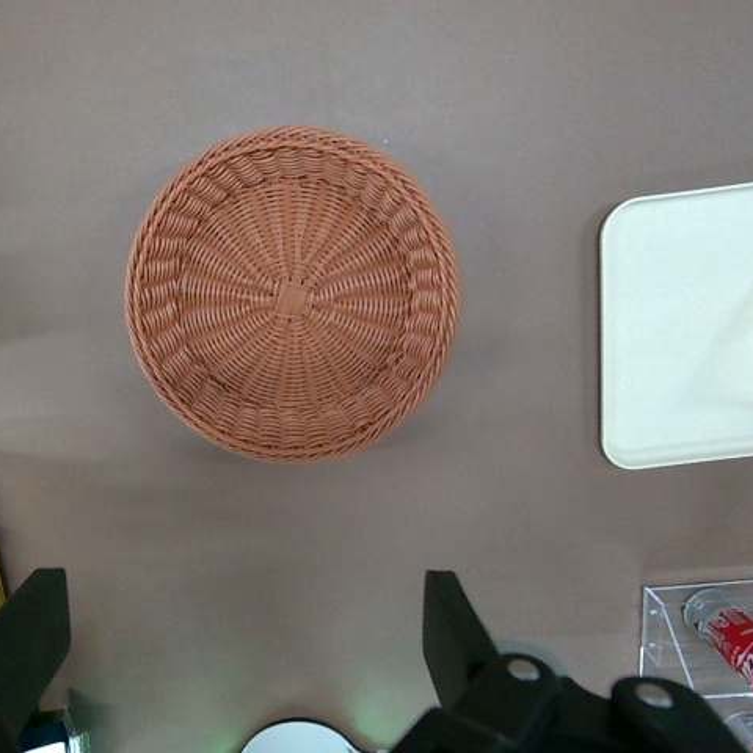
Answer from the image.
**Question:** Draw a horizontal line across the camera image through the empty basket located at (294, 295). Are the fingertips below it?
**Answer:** Yes.

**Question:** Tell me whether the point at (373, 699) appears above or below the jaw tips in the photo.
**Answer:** Below.

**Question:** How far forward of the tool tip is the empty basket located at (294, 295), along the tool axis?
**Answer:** ~16.7 inches.

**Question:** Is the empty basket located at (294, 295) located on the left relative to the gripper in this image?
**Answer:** No.

